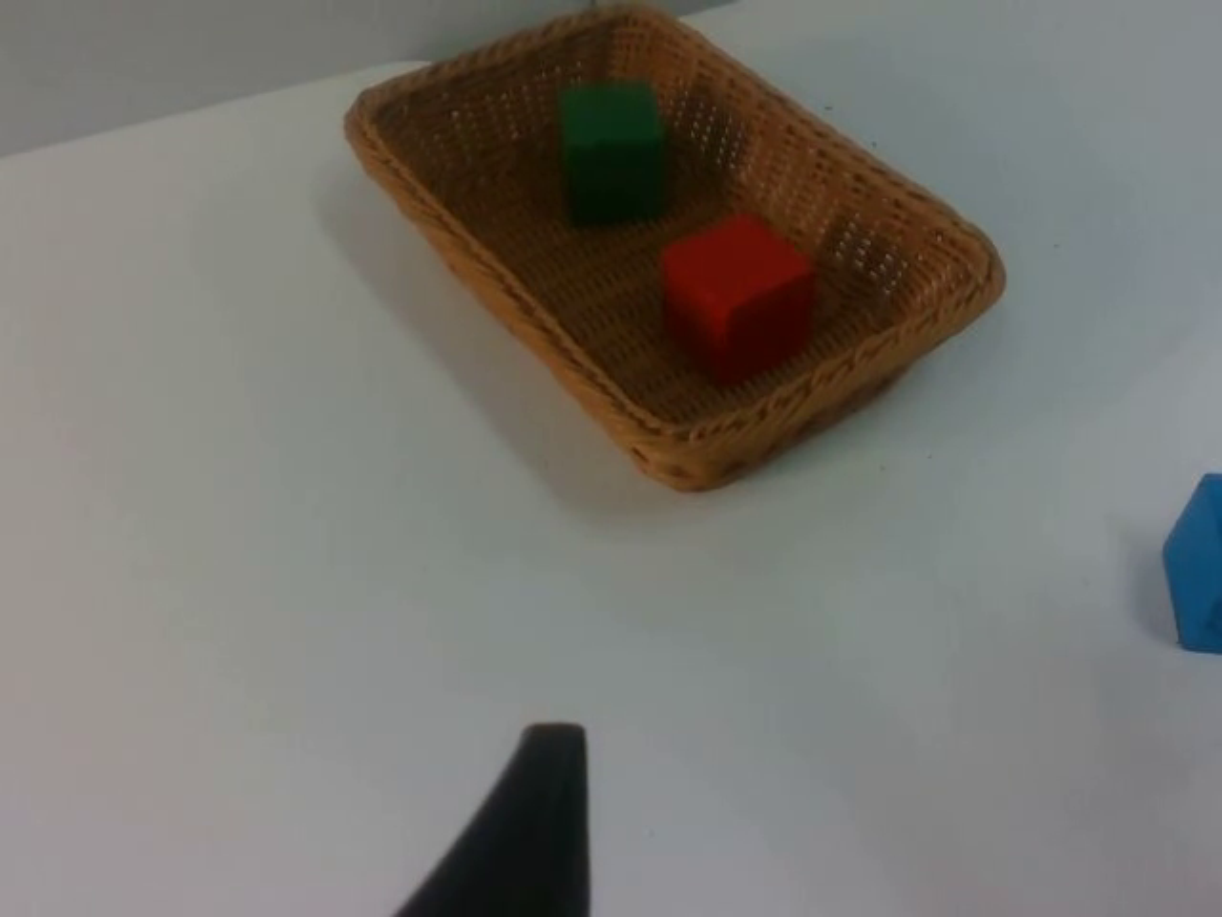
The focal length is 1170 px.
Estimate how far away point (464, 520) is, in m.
0.50
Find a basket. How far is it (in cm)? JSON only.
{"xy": [461, 134], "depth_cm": 61.7}
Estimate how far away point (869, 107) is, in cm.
69.5
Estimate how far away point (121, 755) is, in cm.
43.3
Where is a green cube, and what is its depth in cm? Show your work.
Pixel: (608, 119)
Edges: (610, 85), (618, 220)
Size in pixels = √((618 − 610)² + (220 − 85)²) = 135 px
True size ≈ 6.7 cm
Distance = focal length × true size ÷ size in pixels = 1170 × 6.7 ÷ 135 = 58.1 cm
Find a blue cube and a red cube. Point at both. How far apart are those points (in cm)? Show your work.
Blue cube: pixel (1180, 558), depth ≈ 46.4 cm
Red cube: pixel (736, 281), depth ≈ 50.4 cm
Gap in the image plane ≈ 20.6 cm
Depth gap = 50.4 − 46.4 = 4.0 cm
Straight-line distance = √(gap in the image plane² + depth gap²) = √(20.6² + 4.0²) = 21.0 cm
